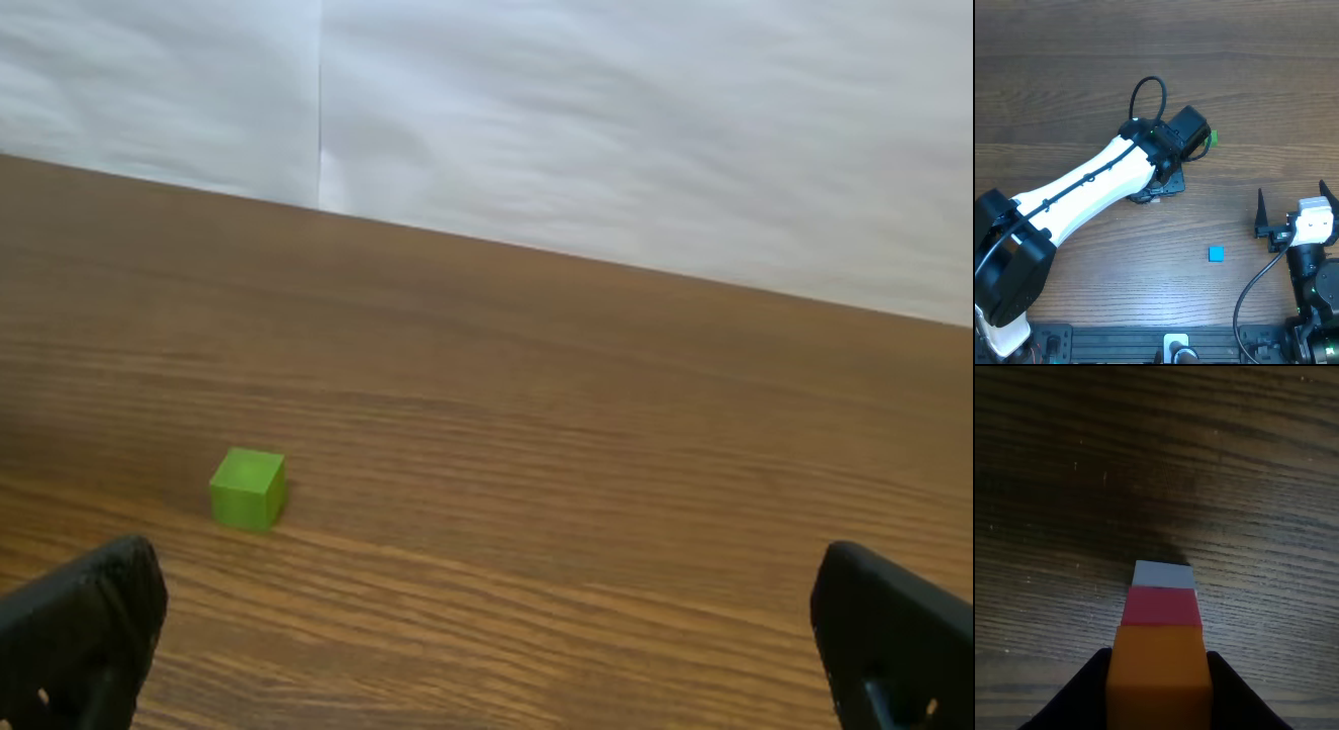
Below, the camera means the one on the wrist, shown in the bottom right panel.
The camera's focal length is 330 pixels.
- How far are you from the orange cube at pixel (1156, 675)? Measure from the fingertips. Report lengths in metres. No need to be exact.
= 0.02
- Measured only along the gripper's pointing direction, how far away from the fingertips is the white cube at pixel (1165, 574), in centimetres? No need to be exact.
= 5
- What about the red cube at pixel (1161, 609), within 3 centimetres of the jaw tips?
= Yep.
